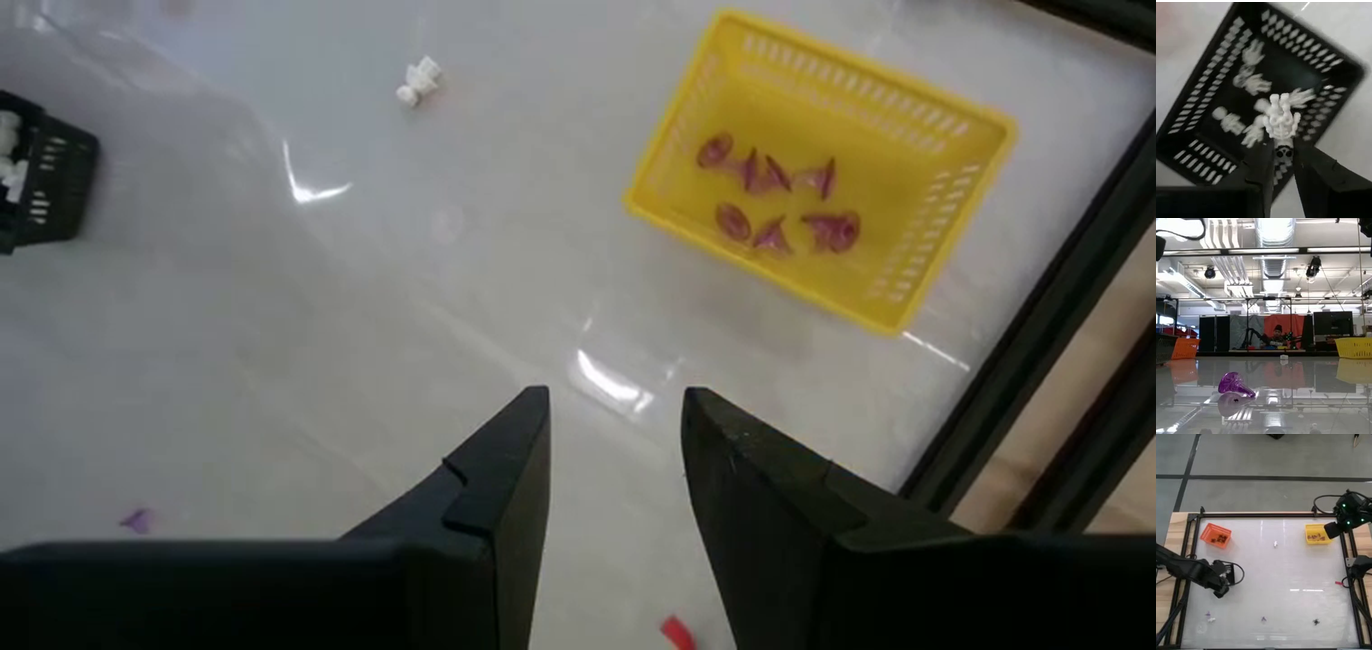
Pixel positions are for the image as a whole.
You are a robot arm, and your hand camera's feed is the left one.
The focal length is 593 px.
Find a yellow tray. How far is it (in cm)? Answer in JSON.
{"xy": [816, 172], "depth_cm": 33.4}
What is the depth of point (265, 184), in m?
0.431
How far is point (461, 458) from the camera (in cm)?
7.7
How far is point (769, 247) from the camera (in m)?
0.341
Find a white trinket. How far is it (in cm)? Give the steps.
Position in the image: (419, 80)
Opposite edges: (397, 98), (437, 64)
Size in the image = sqrt((437 - 397)^2 + (98 - 64)^2) = 52 px
Real size ≈ 3.4 cm
Depth = focal length * real size / size in the image = 593 * 3.4 / 52 = 38.8 cm
